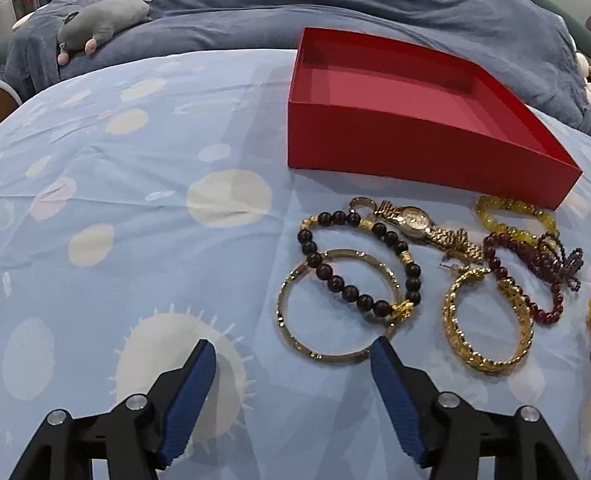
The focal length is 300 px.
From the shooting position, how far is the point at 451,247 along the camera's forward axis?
157 mm

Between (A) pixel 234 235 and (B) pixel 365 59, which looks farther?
(B) pixel 365 59

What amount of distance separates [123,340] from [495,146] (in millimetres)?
243

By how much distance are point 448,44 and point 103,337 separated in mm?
1107

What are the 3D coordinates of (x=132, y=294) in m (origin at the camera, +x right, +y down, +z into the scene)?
(-0.083, 0.026, 0.133)

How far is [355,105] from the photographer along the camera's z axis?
26.2 cm

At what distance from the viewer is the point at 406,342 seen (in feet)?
0.407

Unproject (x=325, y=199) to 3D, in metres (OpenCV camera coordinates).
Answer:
(0.018, -0.024, 0.177)

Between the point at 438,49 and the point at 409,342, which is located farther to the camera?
the point at 438,49

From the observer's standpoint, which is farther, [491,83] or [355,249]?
[491,83]

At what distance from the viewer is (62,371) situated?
0.103 metres

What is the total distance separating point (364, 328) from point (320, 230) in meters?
0.059

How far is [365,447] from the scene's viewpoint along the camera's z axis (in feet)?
0.312

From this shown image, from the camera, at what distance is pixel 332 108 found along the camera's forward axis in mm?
157

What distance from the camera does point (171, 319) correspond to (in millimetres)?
126

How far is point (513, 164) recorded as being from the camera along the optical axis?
0.543 ft

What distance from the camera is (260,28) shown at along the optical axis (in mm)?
699

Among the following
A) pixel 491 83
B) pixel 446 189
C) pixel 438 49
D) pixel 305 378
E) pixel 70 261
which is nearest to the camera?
pixel 305 378

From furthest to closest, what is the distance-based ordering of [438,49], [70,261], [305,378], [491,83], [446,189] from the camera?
[438,49]
[491,83]
[446,189]
[70,261]
[305,378]

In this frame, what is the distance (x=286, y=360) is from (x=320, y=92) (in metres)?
0.257

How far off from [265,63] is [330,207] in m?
0.271

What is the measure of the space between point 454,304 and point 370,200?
0.079m

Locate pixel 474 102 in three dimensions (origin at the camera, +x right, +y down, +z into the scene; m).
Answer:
(0.237, -0.189, 0.314)
